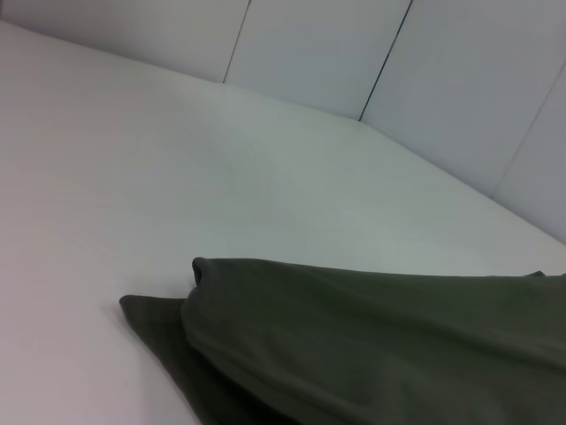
Between pixel (513, 343) and pixel (526, 28), which is nearer the lens?

Pixel (513, 343)

Between pixel (355, 393) and pixel (352, 120), which is nearer the lens?

Pixel (355, 393)

Between pixel (546, 81) and pixel (332, 71), which is nearer the lens?

Pixel (546, 81)

Between pixel (500, 166) and pixel (546, 81), how far is it (inches)? No need to be exact.

7 in

Tell me how far into the scene pixel (500, 166) sits, measured from the camera. I need it in inches. No need to be exact.

40 in

Pixel (355, 393) and pixel (526, 28): distance (inches)? No need to be exact.

37 in

how far apart pixel (332, 71) and pixel (352, 120)
I need it in inches. No need to be exact.

5 in

